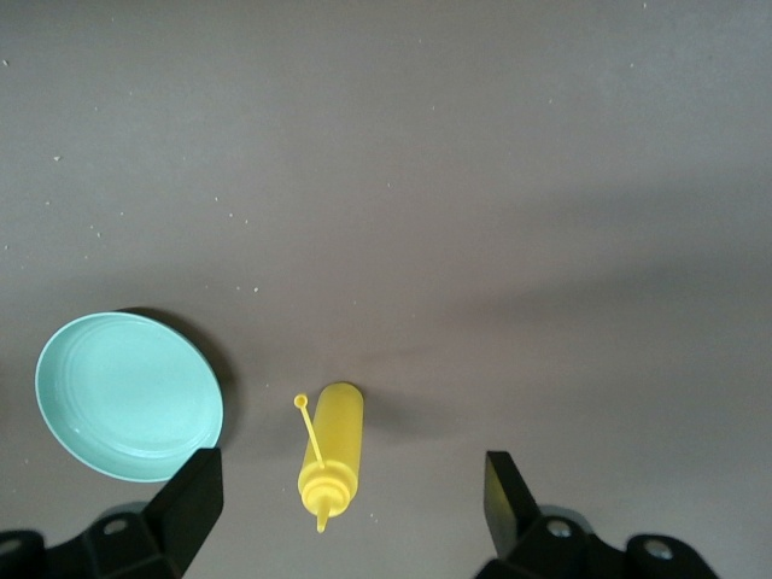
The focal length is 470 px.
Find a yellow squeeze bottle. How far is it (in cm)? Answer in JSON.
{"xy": [328, 481], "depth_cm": 35.7}
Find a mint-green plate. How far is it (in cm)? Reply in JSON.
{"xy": [129, 398], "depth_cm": 50.8}
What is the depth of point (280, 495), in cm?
54.2
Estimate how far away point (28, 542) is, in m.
0.101
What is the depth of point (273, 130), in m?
0.427
